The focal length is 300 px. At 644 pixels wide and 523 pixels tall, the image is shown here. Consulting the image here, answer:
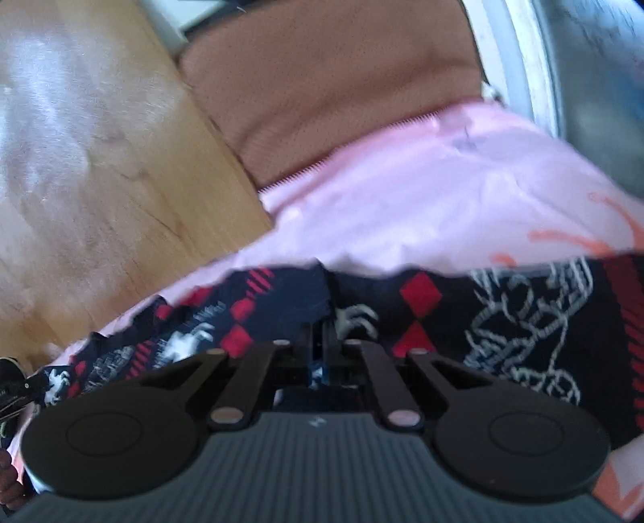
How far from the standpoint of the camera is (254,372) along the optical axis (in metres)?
0.08

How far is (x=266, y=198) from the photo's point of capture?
0.23m

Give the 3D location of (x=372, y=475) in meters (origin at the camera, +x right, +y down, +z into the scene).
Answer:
(0.009, 0.037, 0.042)

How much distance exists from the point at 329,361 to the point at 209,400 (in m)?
0.04

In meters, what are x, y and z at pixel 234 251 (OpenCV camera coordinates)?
(-0.073, -0.013, 0.237)

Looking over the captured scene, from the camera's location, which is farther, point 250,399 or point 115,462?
point 250,399

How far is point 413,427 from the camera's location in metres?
0.06

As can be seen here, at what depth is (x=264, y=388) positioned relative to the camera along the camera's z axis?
73mm

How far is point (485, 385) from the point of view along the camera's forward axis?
0.223 feet

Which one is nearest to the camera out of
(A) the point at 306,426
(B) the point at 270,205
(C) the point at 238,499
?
(C) the point at 238,499

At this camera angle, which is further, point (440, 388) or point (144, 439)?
point (440, 388)

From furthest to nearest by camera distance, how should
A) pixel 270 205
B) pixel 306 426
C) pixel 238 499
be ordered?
pixel 270 205 > pixel 306 426 > pixel 238 499

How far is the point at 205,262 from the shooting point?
24.1cm

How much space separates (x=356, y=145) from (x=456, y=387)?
19.4 cm

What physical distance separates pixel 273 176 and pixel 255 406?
0.19 metres

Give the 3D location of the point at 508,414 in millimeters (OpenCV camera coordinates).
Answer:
(42, 34, 52)

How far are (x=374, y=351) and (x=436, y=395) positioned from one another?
2.9 centimetres

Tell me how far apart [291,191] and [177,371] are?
0.18 metres

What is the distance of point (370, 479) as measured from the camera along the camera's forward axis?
0.04 metres

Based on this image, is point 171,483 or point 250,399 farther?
point 250,399

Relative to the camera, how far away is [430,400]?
0.230 ft

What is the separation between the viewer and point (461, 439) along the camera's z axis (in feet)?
0.16

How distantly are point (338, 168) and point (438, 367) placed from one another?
0.576ft
